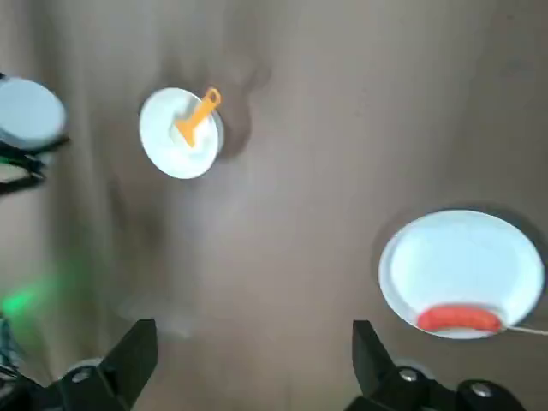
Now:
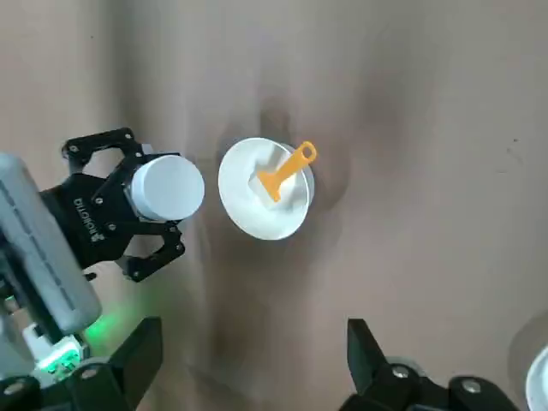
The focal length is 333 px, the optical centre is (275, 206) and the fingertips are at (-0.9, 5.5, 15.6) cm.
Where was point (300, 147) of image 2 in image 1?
[208, 94]
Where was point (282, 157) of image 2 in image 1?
[195, 106]
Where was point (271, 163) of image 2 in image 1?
[186, 113]
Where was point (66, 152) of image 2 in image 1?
out of view
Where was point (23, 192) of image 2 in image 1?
out of view
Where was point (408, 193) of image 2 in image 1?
[295, 134]
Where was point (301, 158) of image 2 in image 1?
[209, 103]
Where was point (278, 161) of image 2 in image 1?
[192, 110]
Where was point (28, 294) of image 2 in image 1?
out of view
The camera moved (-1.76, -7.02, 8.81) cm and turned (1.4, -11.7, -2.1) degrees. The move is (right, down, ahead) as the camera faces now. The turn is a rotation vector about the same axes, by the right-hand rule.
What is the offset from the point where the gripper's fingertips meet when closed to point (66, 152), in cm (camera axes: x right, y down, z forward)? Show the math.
In image 1: out of view, so can't triangulate
Depth by eye ≈ 26.6 cm
Right of the camera ≈ -16.9 cm
Down from the camera ≈ -4.4 cm
Offset = (right, down, depth) - fingertips = (-16.9, -4.4, 26.6) - (-0.9, 5.5, 15.6) = (-16.0, -9.9, 11.0) cm
Would closing now pinch that exact spot? no
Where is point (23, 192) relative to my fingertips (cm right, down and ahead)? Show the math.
In image 1: out of view, so can't triangulate
Depth by eye ≈ 20.7 cm
Right of the camera = (x - centre x) × depth / focal length = (23 - 275) × 20.7 / 333 = -15.7 cm
Down from the camera = (y - centre y) × depth / focal length = (192 - 206) × 20.7 / 333 = -0.9 cm
Offset = (right, down, depth) - fingertips = (-15.7, -0.9, 20.7) - (-0.9, 5.5, 15.6) = (-14.8, -6.4, 5.1) cm
Would closing now pinch that exact spot? no
